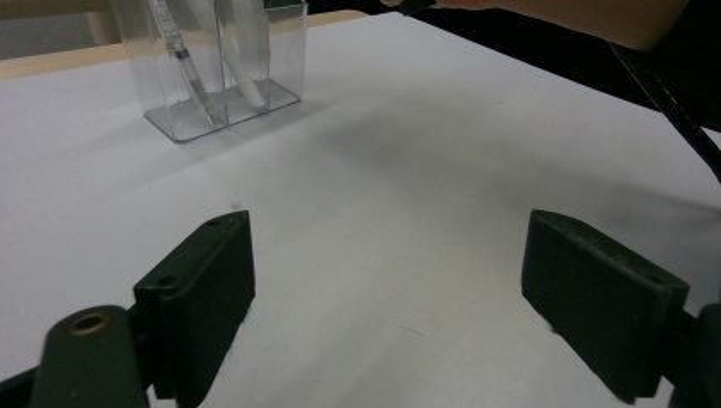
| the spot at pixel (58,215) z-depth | 8.3 in |
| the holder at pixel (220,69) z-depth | 10.4 in |
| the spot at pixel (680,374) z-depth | 2.5 in |
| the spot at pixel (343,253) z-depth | 8.7 in |
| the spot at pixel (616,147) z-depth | 14.6 in |
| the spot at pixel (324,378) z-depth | 6.5 in |
